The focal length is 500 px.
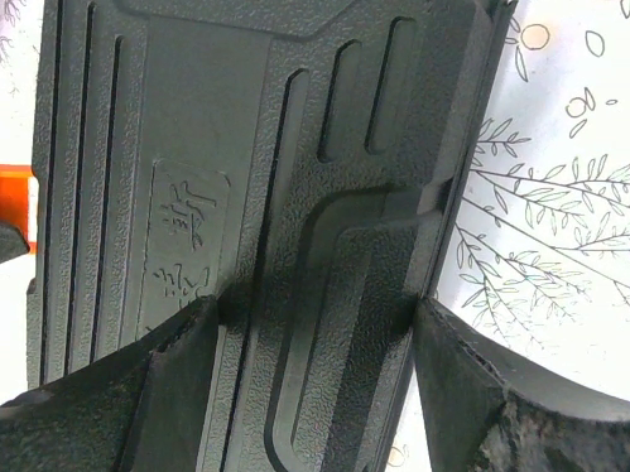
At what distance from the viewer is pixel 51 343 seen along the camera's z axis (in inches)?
7.02

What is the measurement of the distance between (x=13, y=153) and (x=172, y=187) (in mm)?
184

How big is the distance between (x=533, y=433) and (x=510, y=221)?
0.396ft

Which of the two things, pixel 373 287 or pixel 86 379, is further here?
pixel 373 287

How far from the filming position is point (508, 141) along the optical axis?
167 millimetres

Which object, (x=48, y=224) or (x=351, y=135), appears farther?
(x=48, y=224)

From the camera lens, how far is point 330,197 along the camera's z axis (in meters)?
0.124

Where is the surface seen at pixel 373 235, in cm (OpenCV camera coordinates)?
(1.4, 0.0, 12.2)

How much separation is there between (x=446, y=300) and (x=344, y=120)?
0.305ft

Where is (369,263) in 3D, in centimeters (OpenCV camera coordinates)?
(1.4, 0.7, 12.3)

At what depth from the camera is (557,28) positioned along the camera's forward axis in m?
0.156

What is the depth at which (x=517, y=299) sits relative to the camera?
0.174 metres

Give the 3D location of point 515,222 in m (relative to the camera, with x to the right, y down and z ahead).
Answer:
(0.069, -0.005, 0.170)

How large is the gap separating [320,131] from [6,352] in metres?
0.285

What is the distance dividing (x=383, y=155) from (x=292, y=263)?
0.037 m

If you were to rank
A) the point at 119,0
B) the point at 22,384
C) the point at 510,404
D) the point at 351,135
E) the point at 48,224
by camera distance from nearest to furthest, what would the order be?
the point at 510,404, the point at 351,135, the point at 119,0, the point at 48,224, the point at 22,384

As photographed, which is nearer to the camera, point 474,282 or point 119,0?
point 119,0

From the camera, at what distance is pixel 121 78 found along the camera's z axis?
0.484 ft

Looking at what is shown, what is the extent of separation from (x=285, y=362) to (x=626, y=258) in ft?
0.375

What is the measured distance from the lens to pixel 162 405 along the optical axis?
0.297ft

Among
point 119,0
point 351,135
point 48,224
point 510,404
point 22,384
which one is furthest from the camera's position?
point 22,384

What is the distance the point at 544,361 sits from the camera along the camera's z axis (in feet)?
0.569

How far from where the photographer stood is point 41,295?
0.575ft
